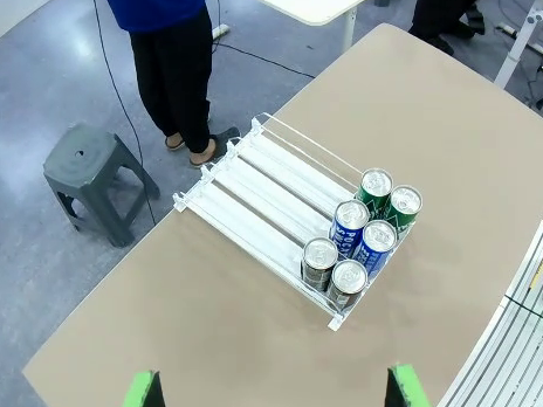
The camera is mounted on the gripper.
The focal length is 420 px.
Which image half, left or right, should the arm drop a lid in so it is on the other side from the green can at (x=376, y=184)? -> Left.
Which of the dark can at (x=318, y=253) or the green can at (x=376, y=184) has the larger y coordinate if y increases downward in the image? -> The dark can.
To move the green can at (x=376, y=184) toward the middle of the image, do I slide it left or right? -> Left.
